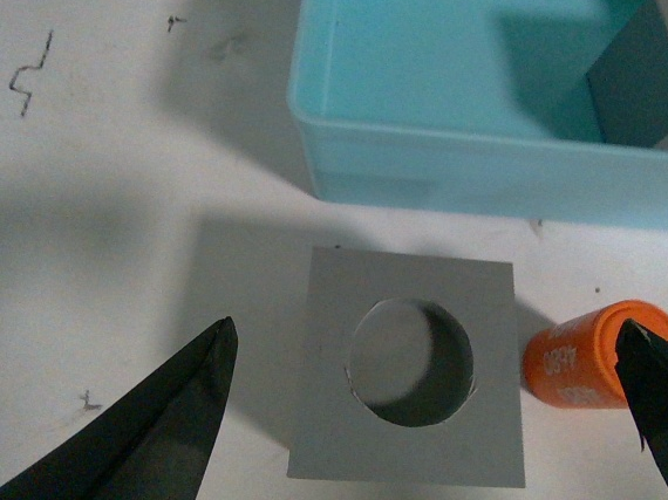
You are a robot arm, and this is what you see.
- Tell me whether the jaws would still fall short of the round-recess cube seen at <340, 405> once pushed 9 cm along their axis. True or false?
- False
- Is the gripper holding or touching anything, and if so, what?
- It isn't gripping anything, though one finger is at the orange cylinder and may be touching it.
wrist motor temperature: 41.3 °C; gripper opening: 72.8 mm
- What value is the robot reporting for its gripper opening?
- The gripper opening is reported as 72.8 mm.
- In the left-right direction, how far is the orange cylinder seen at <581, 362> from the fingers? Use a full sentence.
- The left/right gap between the gripper fingers and the orange cylinder seen at <581, 362> measures 8.2 cm to the right.
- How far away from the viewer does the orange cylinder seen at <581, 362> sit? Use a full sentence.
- The camera is separated from the orange cylinder seen at <581, 362> by 20.4 cm.
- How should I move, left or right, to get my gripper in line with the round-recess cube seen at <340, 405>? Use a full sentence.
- For alignment with the round-recess cube seen at <340, 405>, the direction of travel is left.
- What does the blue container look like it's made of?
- Plastic
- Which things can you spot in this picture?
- Blue bin, grey block with a round hole, orange cylinder, black gripper fingers, white surface
